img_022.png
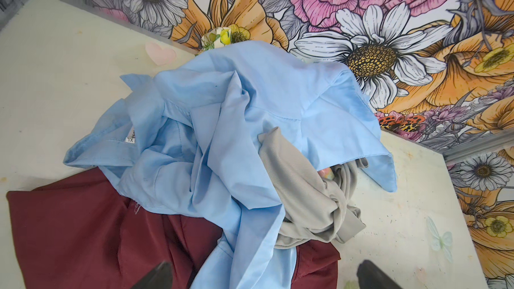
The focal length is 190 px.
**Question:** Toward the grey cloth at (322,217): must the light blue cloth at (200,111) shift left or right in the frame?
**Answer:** Right.

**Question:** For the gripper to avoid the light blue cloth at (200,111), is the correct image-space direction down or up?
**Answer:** Down.

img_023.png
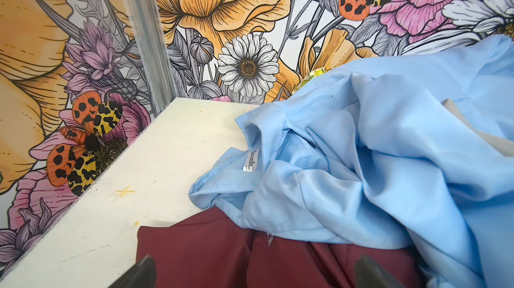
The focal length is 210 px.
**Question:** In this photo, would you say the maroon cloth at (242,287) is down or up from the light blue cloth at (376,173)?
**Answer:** Down.

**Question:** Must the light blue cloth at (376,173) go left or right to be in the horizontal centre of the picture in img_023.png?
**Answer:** Left.

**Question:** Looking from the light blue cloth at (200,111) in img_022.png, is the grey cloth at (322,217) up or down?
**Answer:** Down.

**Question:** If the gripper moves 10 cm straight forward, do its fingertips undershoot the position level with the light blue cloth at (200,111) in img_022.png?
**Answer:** Yep.

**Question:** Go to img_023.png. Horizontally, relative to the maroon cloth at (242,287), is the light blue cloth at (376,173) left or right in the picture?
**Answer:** Right.

